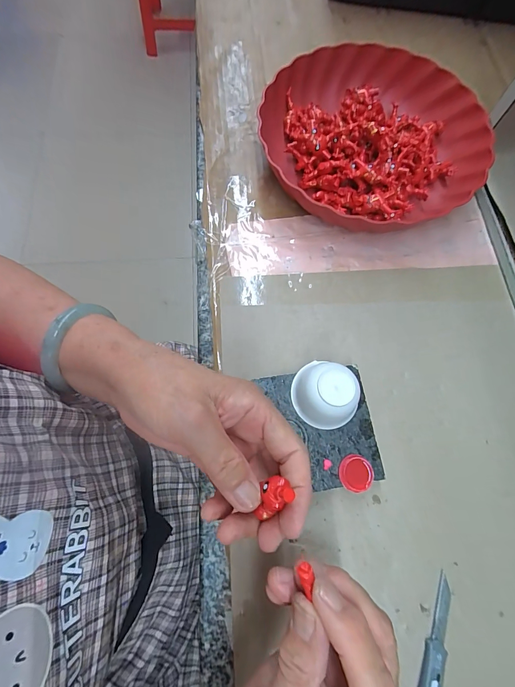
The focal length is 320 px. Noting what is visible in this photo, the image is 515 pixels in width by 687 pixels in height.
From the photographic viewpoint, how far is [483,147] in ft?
1.13

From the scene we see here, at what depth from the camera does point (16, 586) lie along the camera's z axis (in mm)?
163

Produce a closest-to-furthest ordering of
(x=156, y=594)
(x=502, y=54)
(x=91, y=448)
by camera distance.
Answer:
(x=91, y=448), (x=156, y=594), (x=502, y=54)

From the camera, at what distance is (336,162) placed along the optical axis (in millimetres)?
344

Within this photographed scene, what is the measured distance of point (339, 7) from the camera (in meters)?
0.47

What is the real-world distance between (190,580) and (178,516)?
0.219ft

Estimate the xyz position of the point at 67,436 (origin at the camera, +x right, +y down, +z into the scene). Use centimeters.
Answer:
(-12.6, 6.2, 21.2)

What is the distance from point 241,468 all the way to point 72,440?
12.6 centimetres

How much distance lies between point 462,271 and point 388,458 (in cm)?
21.7

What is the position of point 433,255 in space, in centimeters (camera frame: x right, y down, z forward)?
(19.2, -9.6, 34.9)

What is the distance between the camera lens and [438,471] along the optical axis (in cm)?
28.3

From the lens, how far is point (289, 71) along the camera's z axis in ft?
1.20

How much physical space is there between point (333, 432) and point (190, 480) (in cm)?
17.8

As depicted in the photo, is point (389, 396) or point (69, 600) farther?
point (389, 396)

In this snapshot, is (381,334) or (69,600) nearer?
(69,600)

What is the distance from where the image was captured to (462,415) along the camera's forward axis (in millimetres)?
300

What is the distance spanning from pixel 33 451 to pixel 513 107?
0.51 metres

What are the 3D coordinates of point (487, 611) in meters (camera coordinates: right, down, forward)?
(0.180, 0.210, 0.250)

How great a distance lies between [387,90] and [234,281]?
1.079ft

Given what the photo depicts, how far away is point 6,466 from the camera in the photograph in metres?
0.17

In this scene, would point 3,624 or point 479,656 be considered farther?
point 479,656

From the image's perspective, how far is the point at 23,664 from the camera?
0.509 ft

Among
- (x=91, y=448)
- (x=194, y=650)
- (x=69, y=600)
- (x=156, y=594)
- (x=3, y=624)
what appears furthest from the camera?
(x=194, y=650)
